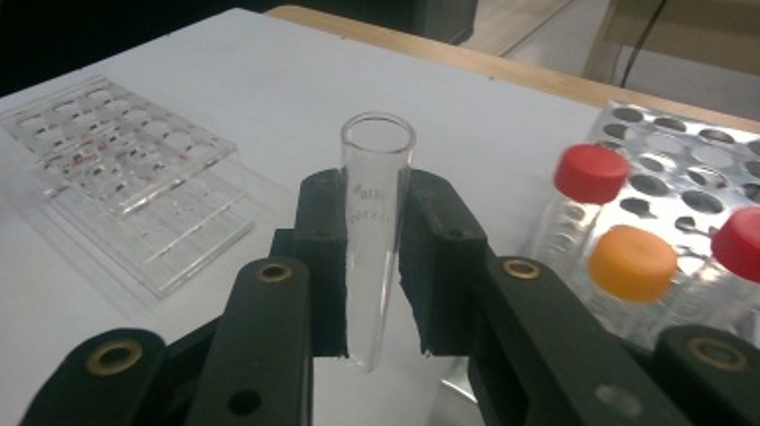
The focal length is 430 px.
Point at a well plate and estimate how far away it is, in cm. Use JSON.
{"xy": [125, 160], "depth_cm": 25.4}
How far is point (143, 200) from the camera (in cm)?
22.4
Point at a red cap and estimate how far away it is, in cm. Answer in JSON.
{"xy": [591, 172], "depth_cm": 13.4}
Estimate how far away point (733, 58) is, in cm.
122.1
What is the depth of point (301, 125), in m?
0.403
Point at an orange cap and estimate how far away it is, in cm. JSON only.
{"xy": [632, 263], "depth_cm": 11.7}
